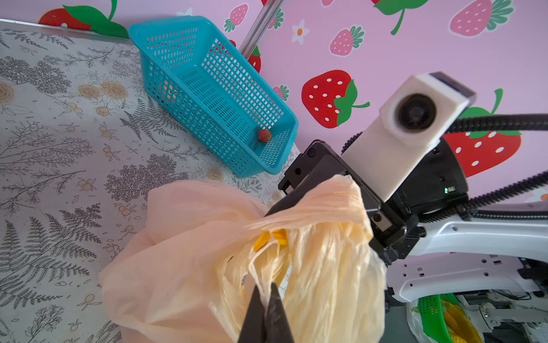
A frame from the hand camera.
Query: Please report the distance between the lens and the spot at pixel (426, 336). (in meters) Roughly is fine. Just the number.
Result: 0.65
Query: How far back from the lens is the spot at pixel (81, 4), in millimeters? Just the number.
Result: 370
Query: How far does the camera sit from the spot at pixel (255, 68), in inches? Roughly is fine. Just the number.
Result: 31
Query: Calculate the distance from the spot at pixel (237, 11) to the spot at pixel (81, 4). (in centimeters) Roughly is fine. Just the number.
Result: 40
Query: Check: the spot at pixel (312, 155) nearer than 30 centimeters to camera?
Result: Yes.
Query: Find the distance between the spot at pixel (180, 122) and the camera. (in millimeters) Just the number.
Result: 427
